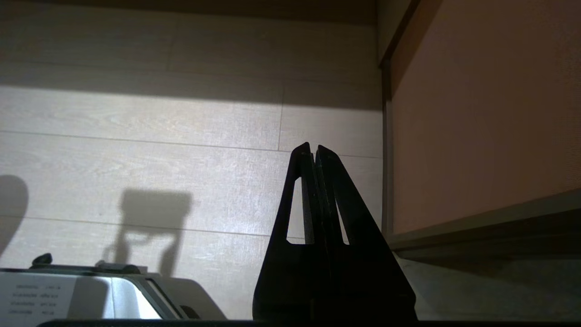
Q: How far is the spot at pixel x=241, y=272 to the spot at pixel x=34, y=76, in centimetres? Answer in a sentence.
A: The straight-line distance between the spot at pixel x=241, y=272 and the spot at pixel x=34, y=76 is 70.9 cm.
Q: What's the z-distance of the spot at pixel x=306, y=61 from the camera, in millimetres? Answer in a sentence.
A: Along the camera's viewing axis, the spot at pixel x=306, y=61 is 767 mm out.
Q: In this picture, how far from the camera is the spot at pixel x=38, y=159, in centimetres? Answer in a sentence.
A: From the lens, the spot at pixel x=38, y=159 is about 67.3 cm away.
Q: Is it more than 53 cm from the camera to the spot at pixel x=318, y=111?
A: yep
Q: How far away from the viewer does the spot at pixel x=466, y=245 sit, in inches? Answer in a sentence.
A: From the viewpoint of this photo, the spot at pixel x=466, y=245 is 15.1 in away.
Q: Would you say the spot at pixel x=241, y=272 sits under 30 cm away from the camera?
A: nope
